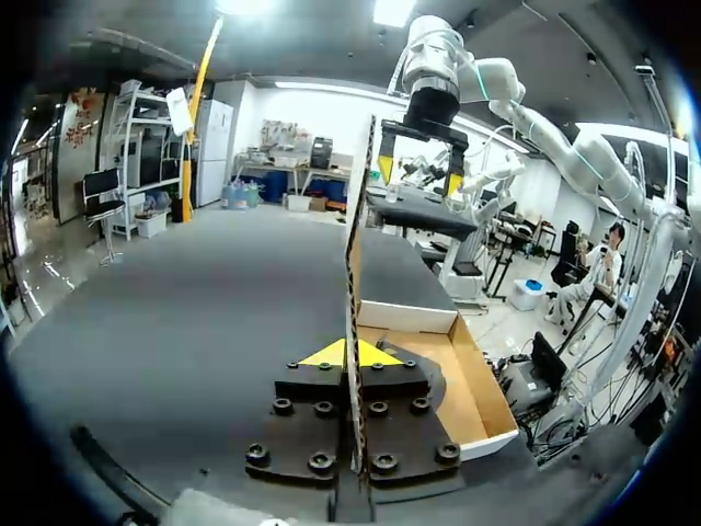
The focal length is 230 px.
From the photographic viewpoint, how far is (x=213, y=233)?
49.7 cm

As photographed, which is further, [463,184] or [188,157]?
[463,184]

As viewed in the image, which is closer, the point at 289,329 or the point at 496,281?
the point at 289,329

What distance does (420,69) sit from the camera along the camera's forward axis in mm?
259

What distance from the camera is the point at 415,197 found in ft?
6.56

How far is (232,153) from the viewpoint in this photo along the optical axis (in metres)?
3.81

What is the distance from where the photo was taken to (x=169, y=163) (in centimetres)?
241.2

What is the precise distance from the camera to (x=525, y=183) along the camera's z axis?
4.79 metres

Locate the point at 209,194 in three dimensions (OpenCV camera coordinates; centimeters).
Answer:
(-253.9, -112.2, 345.7)

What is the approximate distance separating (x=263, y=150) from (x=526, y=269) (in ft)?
19.09

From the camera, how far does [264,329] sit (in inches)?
10.11

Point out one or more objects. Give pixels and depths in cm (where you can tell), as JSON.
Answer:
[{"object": "lid", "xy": [355, 274]}, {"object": "box", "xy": [471, 395], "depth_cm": 20.0}]

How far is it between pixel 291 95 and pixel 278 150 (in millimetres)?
1291

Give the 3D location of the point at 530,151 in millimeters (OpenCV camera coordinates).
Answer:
(4541, -2692, 4124)

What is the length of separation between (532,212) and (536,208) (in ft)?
0.44

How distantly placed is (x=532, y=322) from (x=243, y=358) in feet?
8.46

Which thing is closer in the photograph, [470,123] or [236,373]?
[236,373]

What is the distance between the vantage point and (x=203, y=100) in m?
2.61
